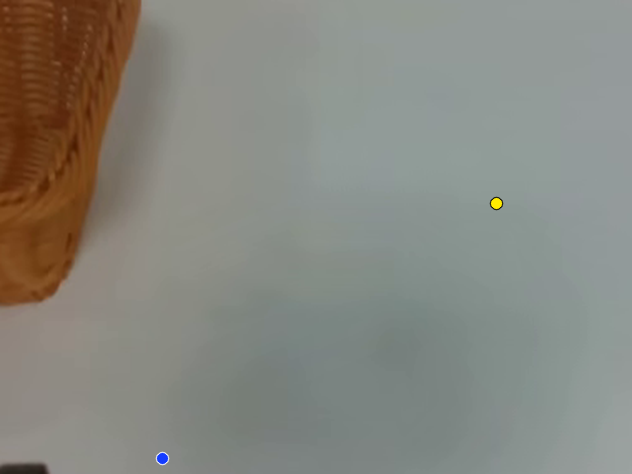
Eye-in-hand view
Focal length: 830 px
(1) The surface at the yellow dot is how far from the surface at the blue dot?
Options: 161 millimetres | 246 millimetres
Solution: 246 millimetres
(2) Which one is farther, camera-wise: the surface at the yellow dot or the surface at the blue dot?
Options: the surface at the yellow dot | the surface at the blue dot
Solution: the surface at the yellow dot
